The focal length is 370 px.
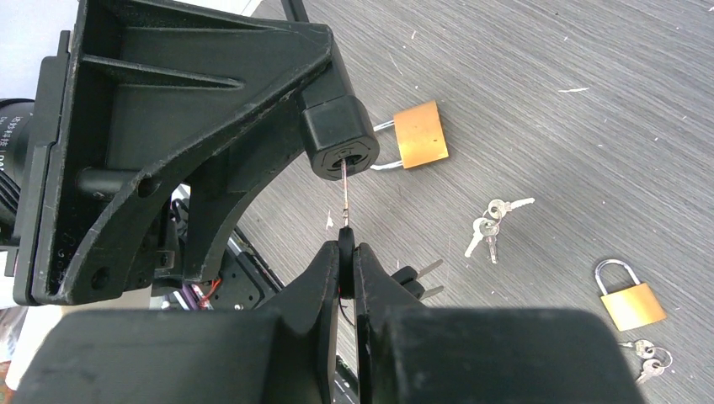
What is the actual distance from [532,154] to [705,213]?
0.143 metres

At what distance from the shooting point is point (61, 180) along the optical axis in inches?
4.23

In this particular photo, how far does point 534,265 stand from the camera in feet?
1.142

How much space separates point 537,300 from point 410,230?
0.141 m

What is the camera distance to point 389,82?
0.435m

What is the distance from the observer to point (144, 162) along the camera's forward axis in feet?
0.403

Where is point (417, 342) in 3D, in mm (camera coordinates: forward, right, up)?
(37, 7, -14)

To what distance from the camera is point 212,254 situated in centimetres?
18.8

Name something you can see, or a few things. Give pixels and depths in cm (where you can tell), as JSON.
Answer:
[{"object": "key", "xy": [345, 192]}, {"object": "worktop", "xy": [589, 101], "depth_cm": 34.7}]

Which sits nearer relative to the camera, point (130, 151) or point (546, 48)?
point (130, 151)

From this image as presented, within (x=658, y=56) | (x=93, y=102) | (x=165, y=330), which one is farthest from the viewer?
(x=658, y=56)

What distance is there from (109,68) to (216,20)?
0.038 meters

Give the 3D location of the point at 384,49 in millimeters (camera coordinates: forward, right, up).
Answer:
(444, 39, 193)

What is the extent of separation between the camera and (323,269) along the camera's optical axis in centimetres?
11.0

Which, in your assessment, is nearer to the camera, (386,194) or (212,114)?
(212,114)

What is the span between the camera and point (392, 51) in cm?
43.9

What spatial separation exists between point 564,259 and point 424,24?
30.1 cm

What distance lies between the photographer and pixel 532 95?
1.210ft
